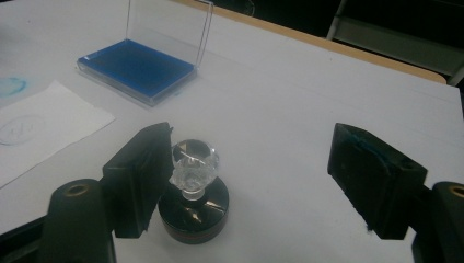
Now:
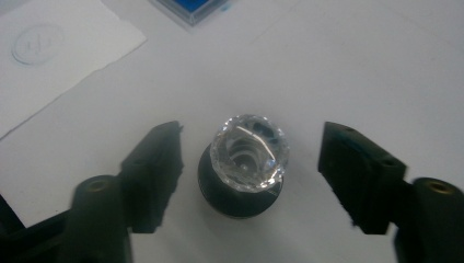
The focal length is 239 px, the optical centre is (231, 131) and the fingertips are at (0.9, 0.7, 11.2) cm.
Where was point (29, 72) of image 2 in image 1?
[10, 151]
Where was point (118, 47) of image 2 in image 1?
[91, 126]
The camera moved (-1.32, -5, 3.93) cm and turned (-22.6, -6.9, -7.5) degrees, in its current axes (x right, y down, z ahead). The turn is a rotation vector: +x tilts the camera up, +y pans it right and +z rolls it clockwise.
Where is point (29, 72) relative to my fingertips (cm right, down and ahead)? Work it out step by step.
Same point in image 1: (10, 151)
Lens distortion: small
Without the rotation = (10, 151) rotated by (22.6, 6.9, 7.5) degrees = (51, 30)
Parallax in y = 30 - 72 = -42 px
Pixels from centre = 30 - 131 = -101 px
Depth = (focal length × move down - pixels from centre × move ahead) / parallax = (239 × (-5) - (-101) × 3.93) / (-42) = (-1195 - (-396.93)) / (-42) = -798.07 / (-42) = 19.0 cm
Right of the camera ≈ -16.3 cm
Down from the camera ≈ -4.7 cm
From the fingertips = (right, down, depth) - fingertips = (-16.3, -4.7, 19.0) - (0.9, 0.7, 11.2) = (-17.2, -5.4, 7.8) cm
Would closing now pinch that exact spot? no
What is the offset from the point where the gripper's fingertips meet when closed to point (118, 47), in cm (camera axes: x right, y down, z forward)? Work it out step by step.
Same point in image 1: (91, 126)
Lens distortion: small
Without the rotation = (91, 126) rotated by (22.6, 6.9, 7.5) degrees = (124, 11)
Parallax in y = 11 - 47 = -36 px
Pixels from centre = 11 - 131 = -120 px
Depth = (focal length × move down - pixels from centre × move ahead) / parallax = (239 × (-5) - (-120) × 3.93) / (-36) = (-1195 - (-471.6)) / (-36) = -723.4 / (-36) = 20.1 cm
Right of the camera = (x - centre x) × depth / focal length = (118 - 231) × 20.1 / 239 = -9.5 cm
Down from the camera = (y - centre y) × depth / focal length = (47 - 131) × 20.1 / 239 = -7.1 cm
From the fingertips = (right, down, depth) - fingertips = (-9.5, -7.1, 20.1) - (0.9, 0.7, 11.2) = (-10.4, -7.8, 8.9) cm
Would closing now pinch that exact spot? no
